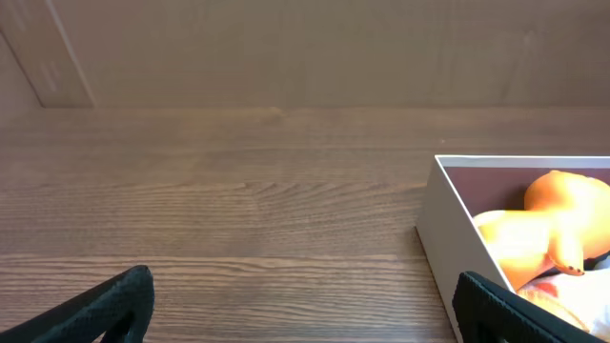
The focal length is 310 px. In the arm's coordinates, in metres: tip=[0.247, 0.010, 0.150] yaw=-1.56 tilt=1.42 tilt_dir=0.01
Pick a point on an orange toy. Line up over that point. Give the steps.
Orange toy: at (540, 237)
Where the gripper would land: below the image
Gap right in the image ≈ 0.170 m
Gap up in the image ≈ 0.099 m
Image right, in the arm's axes = (cos(yaw), sin(yaw)) = (cos(-1.56), sin(-1.56)) = (0.011, -1.000)
Image up, in the arm's axes = (-sin(yaw), cos(yaw)) = (1.000, 0.011)
Move = gap right · image right + gap up · image up = 0.170 · (0.011, -1.000) + 0.099 · (1.000, 0.011) = (0.101, -0.169) m
Target = tip + move = (0.247, 0.010) + (0.101, -0.169) = (0.348, -0.159) m
Distance to move = √(0.101² + (-0.169)²) = 0.197 m
Lined up before the move (within 0.02 m)? 0.197 ≥ 0.02, so no
